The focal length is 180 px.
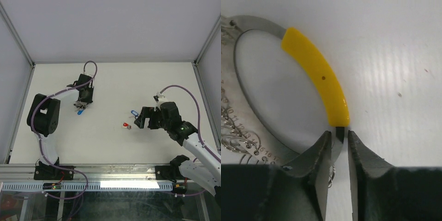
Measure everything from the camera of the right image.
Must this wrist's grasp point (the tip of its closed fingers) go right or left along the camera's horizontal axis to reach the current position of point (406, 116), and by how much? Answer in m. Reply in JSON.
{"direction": "right", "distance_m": 0.054}

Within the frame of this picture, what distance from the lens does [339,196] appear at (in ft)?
0.556

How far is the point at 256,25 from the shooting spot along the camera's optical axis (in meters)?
0.128

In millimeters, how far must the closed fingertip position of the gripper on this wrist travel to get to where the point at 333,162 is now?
28

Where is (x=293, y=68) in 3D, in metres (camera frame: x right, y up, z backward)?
(-0.028, 0.031, -0.136)

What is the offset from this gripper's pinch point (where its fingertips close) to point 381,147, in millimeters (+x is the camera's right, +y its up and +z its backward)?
(36, -12, -5)

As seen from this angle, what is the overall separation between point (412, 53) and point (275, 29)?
100mm

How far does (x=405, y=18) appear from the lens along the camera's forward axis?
12.5 centimetres

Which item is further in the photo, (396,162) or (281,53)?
(396,162)

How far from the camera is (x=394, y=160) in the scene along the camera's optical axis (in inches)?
6.20

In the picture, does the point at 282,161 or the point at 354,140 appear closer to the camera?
the point at 354,140

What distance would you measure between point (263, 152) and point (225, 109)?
46mm

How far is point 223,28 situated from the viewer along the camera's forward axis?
12.8cm

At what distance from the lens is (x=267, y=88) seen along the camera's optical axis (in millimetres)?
141

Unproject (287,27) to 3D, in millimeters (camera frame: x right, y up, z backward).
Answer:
(-30, 58, -128)

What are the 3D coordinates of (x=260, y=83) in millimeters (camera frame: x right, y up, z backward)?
(-54, 20, -140)

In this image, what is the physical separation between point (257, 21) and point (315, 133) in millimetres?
92

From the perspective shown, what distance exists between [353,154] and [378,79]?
2.69 inches

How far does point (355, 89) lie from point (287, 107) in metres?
0.055

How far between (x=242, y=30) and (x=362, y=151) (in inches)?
4.56

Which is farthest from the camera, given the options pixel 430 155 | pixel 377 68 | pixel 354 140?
pixel 430 155

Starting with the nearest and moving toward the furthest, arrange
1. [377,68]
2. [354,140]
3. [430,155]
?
[354,140] < [377,68] < [430,155]

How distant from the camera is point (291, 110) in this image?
0.477 feet

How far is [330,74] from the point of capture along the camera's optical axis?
0.132 meters

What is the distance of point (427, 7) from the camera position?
0.401ft

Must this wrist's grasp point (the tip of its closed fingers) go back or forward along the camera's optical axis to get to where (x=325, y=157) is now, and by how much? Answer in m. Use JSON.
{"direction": "back", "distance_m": 0.061}

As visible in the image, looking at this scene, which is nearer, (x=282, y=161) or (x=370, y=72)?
(x=370, y=72)
